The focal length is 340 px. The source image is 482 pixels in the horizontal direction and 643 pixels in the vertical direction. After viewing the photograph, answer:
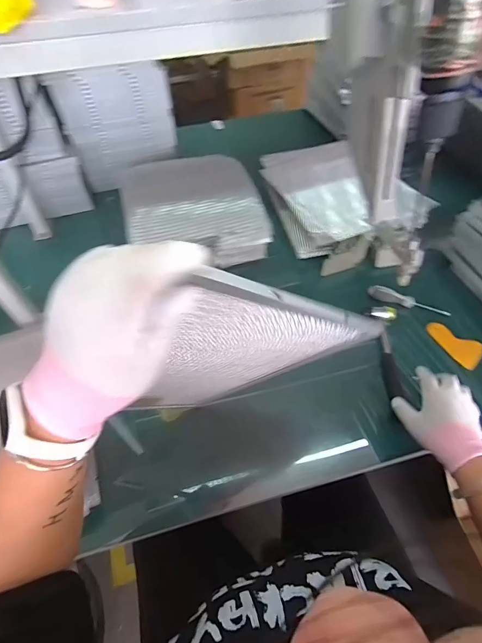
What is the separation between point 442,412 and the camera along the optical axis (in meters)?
0.494

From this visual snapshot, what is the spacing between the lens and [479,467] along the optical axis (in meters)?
0.437

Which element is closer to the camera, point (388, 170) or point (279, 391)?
point (388, 170)

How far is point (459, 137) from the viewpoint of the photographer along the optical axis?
3.507ft

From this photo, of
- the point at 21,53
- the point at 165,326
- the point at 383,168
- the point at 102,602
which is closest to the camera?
the point at 165,326

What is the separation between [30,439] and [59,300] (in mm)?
93

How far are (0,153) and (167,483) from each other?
2.531 ft

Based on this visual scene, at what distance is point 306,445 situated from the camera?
0.700m

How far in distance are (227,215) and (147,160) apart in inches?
15.07

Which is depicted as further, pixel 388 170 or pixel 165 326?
pixel 388 170

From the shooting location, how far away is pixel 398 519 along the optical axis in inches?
35.28

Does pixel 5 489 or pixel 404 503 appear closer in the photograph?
pixel 5 489

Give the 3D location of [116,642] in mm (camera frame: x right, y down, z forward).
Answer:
(-334, 862, 849)

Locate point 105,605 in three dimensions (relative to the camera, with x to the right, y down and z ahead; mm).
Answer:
(-377, 787, 882)

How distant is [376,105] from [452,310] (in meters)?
0.608

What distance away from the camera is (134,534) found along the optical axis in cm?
64.1

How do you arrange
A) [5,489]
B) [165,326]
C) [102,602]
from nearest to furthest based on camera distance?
[165,326] < [5,489] < [102,602]

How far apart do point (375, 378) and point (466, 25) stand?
1.711 feet

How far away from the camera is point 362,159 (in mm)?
353

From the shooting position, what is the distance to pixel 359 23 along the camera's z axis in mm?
275

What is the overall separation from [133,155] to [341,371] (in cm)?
76.1

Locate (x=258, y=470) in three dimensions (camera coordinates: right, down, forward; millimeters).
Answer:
(37, 325, 720)

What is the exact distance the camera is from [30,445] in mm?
213
